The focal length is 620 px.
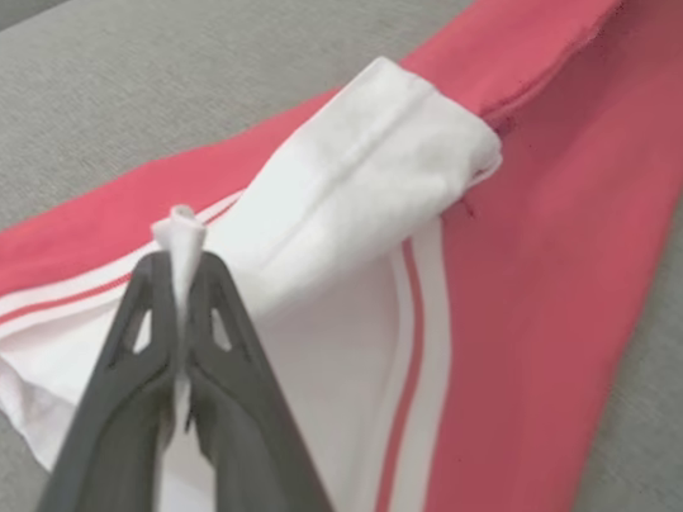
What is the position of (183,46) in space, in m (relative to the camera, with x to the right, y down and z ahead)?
(-0.078, -0.107, 0.302)

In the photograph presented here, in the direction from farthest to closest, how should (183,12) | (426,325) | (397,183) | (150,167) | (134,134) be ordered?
1. (183,12)
2. (134,134)
3. (150,167)
4. (426,325)
5. (397,183)

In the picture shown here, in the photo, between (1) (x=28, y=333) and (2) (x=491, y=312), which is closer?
(1) (x=28, y=333)

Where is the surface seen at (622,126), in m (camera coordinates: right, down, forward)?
(0.104, -0.050, 0.265)

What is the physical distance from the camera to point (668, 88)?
0.285m

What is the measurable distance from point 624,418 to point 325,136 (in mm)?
122

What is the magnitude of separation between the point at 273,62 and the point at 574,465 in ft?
0.663

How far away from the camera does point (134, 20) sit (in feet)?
1.072

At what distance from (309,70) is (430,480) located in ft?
0.614

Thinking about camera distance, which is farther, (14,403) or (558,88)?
(558,88)

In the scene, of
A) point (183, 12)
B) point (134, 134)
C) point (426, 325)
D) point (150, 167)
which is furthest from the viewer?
point (183, 12)

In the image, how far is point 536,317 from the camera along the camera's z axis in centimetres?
20.7

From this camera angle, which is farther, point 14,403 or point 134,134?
point 134,134

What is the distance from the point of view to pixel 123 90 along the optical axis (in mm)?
277

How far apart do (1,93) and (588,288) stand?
0.266 meters

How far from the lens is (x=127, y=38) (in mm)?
311

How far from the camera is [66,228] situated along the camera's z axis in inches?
7.61

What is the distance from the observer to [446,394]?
184 millimetres

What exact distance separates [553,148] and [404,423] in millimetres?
130

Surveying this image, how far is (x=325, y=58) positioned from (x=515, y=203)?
0.116m

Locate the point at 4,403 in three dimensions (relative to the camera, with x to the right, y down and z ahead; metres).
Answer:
(-0.098, 0.045, 0.168)

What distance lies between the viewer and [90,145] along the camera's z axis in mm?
249

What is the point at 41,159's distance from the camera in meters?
0.243
